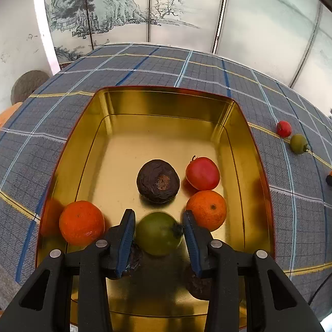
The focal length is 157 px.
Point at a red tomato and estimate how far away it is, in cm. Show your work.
Pixel: (202, 173)
Opposite edges: (190, 161), (215, 187)
Apparent span = sqrt((215 - 190)**2 + (187 - 161)**2) = 36 px
Actual span ~ 3.4 cm
Distance from the camera = focal length * actual span / apparent span = 157 * 3.4 / 36 = 14.8 cm
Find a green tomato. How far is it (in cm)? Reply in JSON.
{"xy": [158, 233], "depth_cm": 10.5}
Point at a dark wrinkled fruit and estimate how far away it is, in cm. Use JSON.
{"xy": [158, 181], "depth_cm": 13.3}
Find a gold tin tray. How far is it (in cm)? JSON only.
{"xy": [167, 102], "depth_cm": 18.3}
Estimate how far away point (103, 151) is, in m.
0.18
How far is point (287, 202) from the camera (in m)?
0.15
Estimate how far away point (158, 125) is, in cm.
19.8
